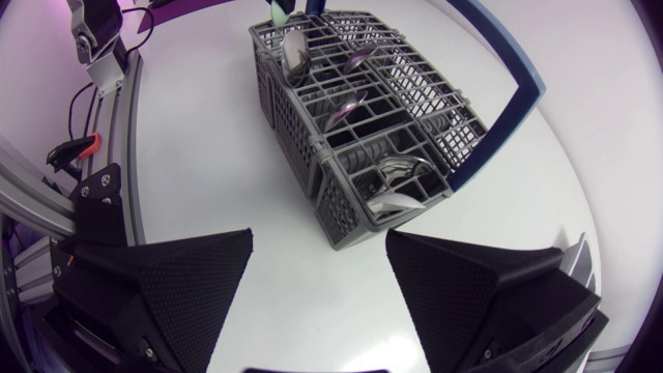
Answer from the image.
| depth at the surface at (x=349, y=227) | 0.161 meters |
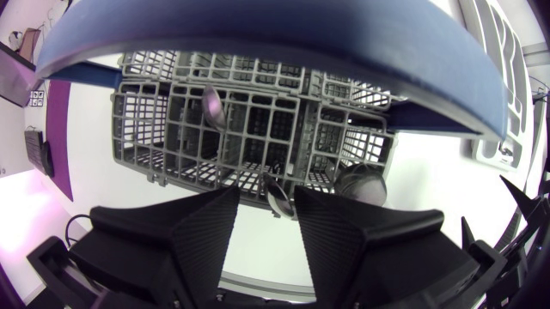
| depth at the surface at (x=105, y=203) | 0.297 meters |
